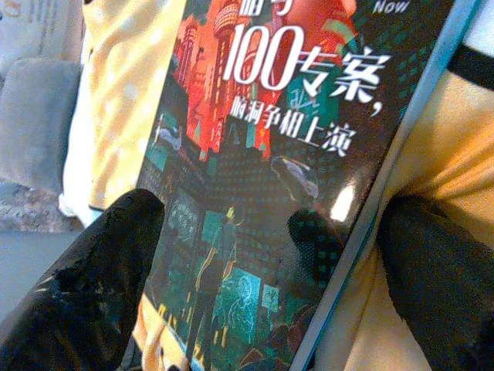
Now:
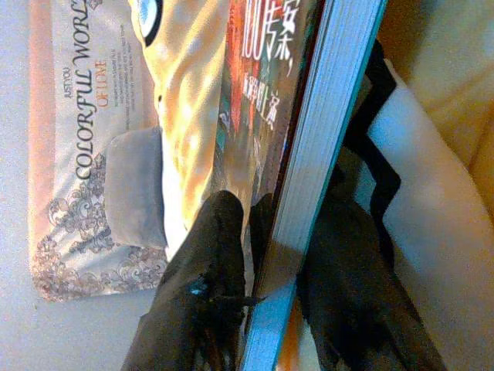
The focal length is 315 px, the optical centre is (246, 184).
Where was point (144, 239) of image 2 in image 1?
[36, 180]
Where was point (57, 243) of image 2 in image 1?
out of view
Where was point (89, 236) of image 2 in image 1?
out of view
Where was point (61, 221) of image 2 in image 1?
out of view
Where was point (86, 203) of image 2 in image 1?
out of view
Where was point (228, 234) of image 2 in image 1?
on the gripper
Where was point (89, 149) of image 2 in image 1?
out of view
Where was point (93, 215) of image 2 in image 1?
out of view
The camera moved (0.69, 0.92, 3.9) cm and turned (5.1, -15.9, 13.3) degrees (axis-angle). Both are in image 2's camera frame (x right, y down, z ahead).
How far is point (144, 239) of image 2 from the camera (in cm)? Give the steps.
Same point in image 1: (36, 180)
Lens distortion: small
Corrected for the turn = (36, 180) rotated by (-5.1, 15.9, -13.3) degrees = (150, 240)
Disparity in x = 150 − 144 = 6 px, too small to triangulate
Depth by eye ≈ 92.9 cm
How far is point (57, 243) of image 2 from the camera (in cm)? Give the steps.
Same point in image 1: out of view, so can't triangulate
Depth by eye ≈ 105.9 cm
